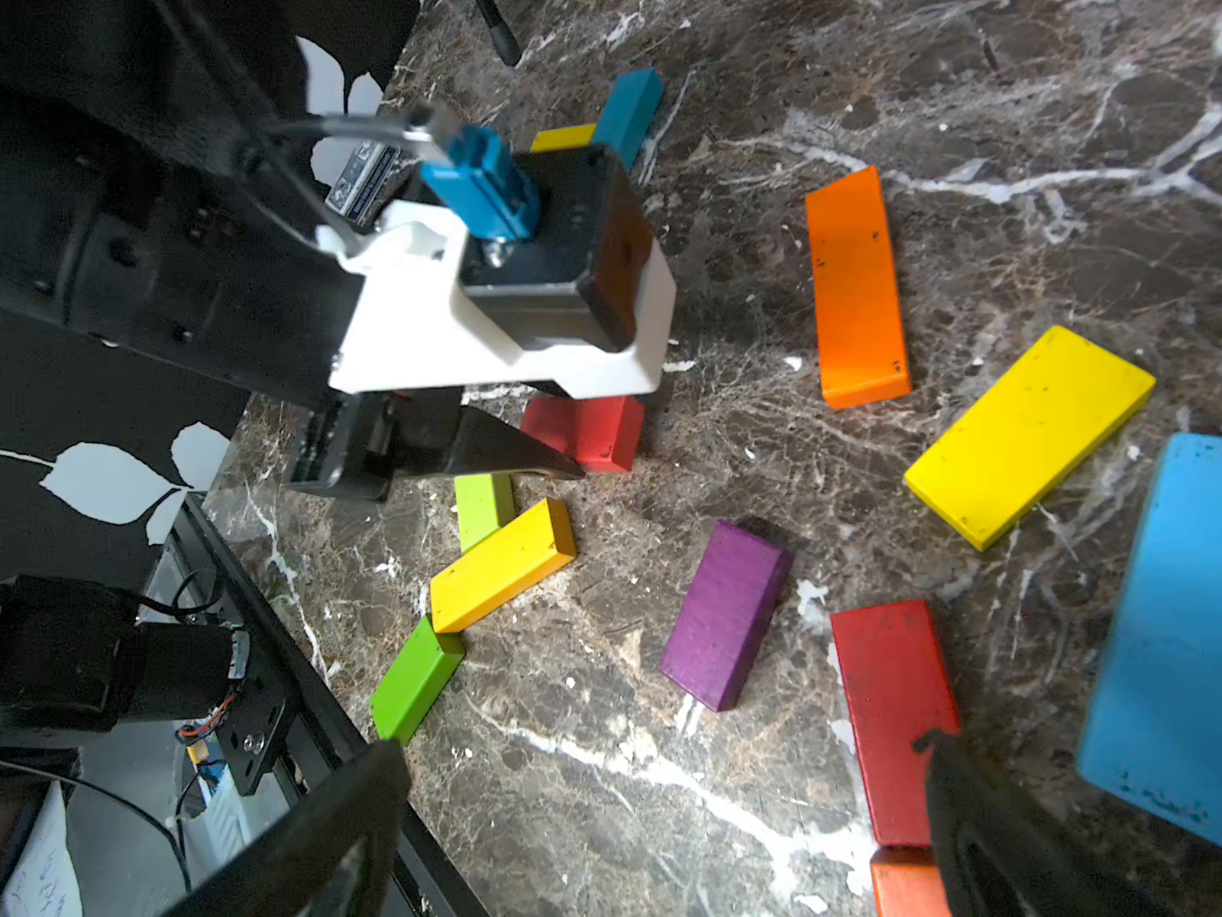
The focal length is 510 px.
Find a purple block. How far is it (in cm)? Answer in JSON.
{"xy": [741, 575], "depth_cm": 18.8}
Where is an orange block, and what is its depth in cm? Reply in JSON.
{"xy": [858, 303], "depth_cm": 19.2}
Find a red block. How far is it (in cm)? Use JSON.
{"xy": [893, 673], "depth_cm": 15.3}
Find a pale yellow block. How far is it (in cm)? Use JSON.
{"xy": [1061, 399], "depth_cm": 14.8}
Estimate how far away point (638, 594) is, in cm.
22.7
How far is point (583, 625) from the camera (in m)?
0.239
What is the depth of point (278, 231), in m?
0.136
